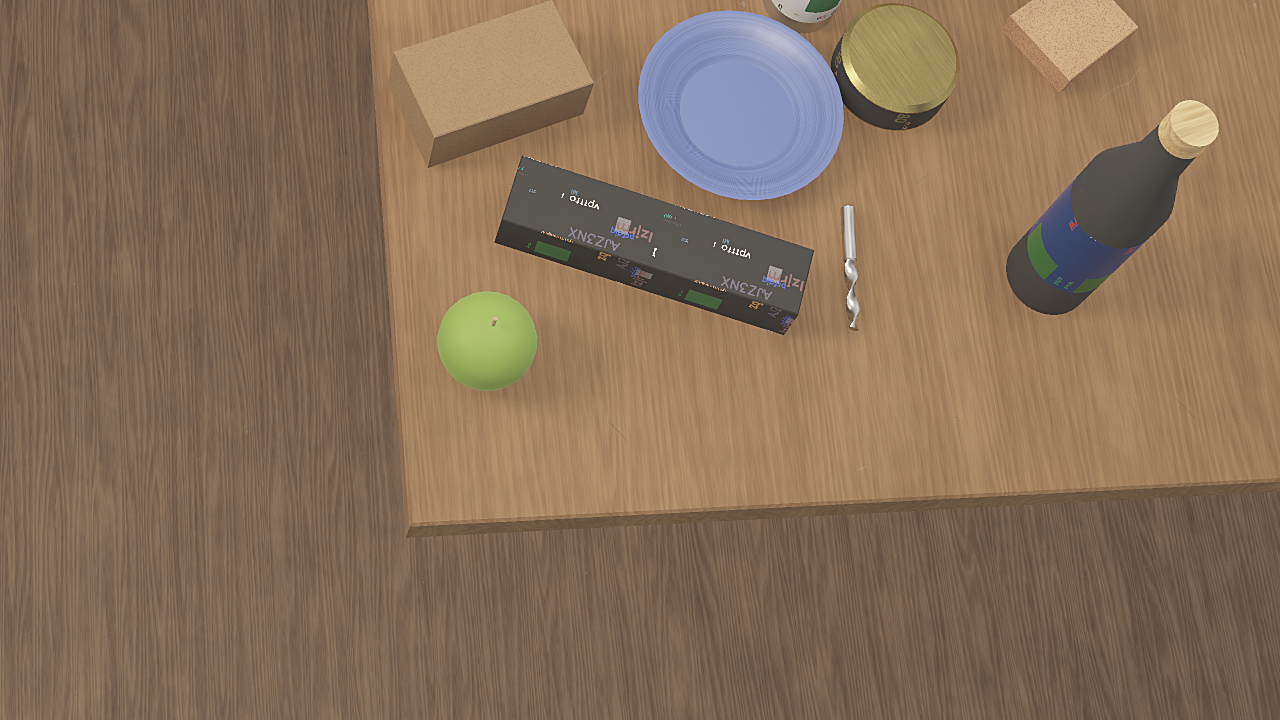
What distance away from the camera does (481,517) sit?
1.286 m

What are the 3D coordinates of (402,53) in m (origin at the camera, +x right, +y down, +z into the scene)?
(-0.153, -0.197, 1.335)

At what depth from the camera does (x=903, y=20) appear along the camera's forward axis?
143.1cm

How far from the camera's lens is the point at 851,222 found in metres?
1.397

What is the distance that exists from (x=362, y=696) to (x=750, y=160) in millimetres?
950

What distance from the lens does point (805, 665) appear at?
7.359 ft

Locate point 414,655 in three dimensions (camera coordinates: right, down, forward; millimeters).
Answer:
(-236, 309, 2165)

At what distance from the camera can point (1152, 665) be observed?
2.321 meters

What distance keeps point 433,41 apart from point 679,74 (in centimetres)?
17.6

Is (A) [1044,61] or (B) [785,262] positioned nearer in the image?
(B) [785,262]

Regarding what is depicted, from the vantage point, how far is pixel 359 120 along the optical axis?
2.366 metres

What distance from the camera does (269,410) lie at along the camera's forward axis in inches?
87.66

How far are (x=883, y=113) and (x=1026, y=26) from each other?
0.450 ft

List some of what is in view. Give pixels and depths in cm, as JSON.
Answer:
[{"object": "plate", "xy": [741, 105], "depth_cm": 141.9}, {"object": "can", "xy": [895, 66], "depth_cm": 141.7}]

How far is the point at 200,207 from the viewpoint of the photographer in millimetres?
2292

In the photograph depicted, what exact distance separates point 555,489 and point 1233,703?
128.6cm

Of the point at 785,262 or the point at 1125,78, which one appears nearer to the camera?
the point at 785,262
